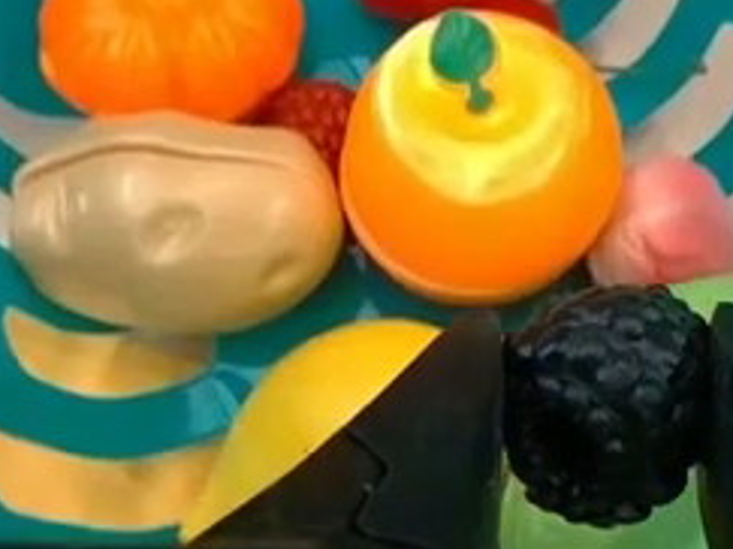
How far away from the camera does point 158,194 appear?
6.82 inches

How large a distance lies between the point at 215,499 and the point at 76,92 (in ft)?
0.28

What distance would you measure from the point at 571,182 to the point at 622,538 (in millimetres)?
58

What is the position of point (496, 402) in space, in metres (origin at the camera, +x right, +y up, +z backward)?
(0.012, -0.011, -0.088)

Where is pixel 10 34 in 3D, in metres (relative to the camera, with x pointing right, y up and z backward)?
(-0.070, 0.049, -0.204)

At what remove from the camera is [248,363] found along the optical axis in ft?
0.63

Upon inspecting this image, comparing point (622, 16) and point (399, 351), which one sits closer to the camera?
point (399, 351)

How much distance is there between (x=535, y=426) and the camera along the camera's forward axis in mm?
98

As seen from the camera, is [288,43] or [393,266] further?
[288,43]

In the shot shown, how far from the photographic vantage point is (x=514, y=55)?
168 millimetres

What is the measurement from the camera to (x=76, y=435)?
17.2 cm

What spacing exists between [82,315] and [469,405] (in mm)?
121

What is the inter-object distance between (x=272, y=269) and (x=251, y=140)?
0.02 metres

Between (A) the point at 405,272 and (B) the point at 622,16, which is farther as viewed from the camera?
(B) the point at 622,16

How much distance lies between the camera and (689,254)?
0.574 feet

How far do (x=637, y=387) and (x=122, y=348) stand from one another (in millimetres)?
118

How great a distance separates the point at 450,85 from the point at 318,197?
0.03 meters

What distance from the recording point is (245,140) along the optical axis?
17.9cm

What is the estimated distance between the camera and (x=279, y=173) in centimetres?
17.7

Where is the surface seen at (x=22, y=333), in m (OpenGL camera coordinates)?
(-0.057, -0.009, -0.177)

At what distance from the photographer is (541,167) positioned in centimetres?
16.3
